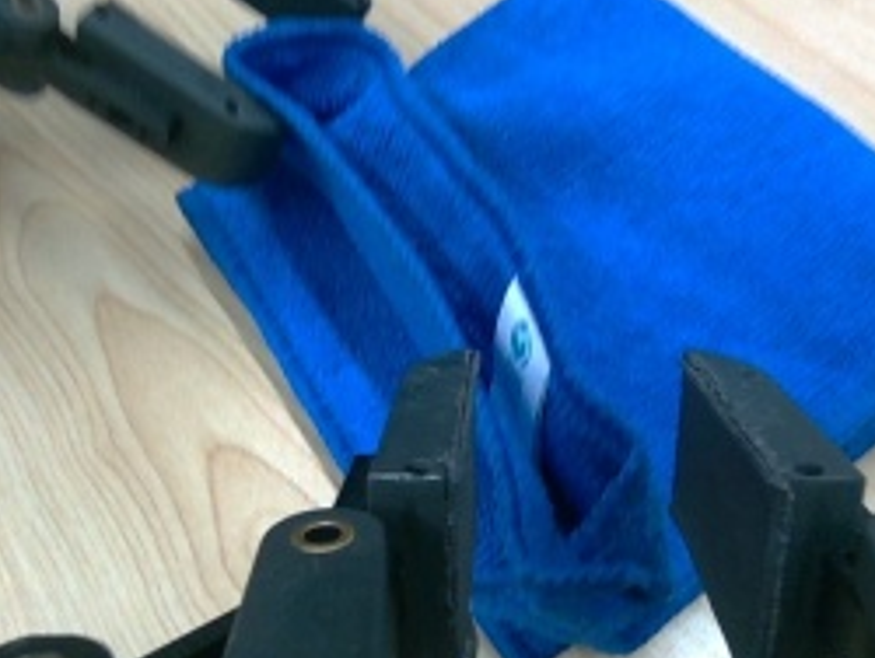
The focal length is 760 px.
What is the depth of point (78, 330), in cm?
18.5
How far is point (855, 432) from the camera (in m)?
0.15
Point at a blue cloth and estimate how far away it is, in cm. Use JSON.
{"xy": [589, 162], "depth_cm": 18.1}
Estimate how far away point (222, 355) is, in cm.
18.0
